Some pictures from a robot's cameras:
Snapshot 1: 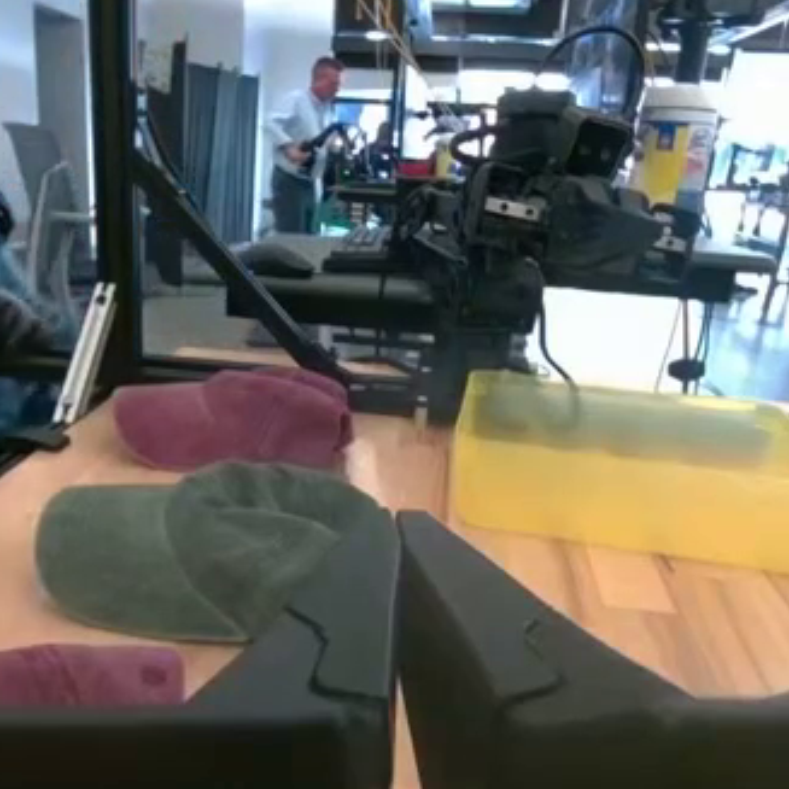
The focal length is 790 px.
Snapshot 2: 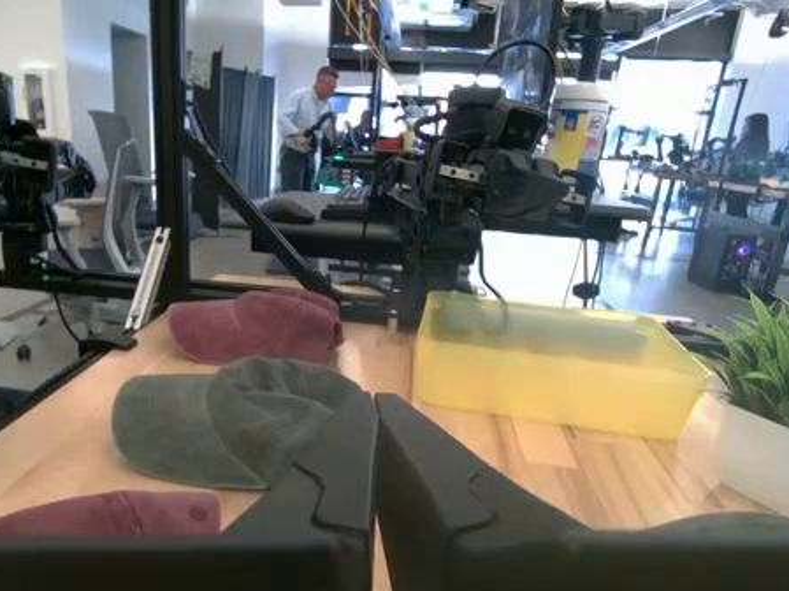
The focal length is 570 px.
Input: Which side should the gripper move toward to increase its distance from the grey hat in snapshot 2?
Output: Right
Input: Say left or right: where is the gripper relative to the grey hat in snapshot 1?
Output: Right
